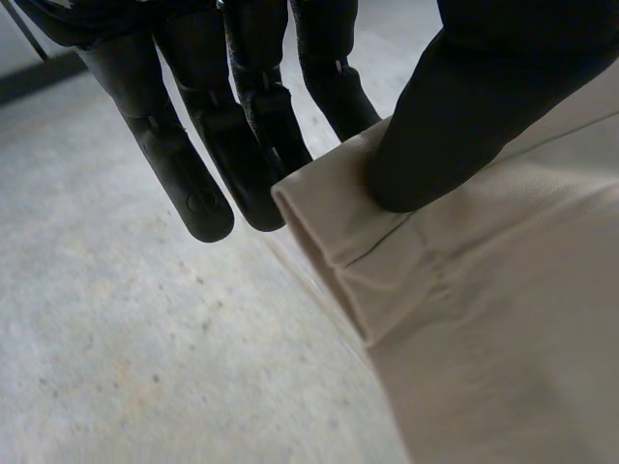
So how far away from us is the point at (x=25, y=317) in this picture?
Around 26.1 in
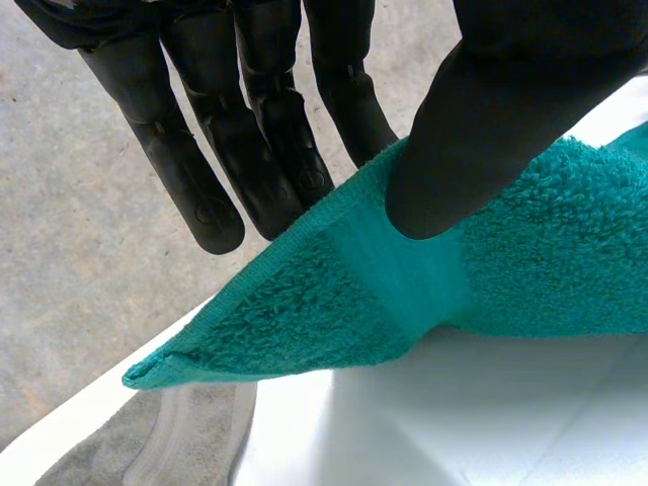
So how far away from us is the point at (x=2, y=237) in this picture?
Around 20.7 in
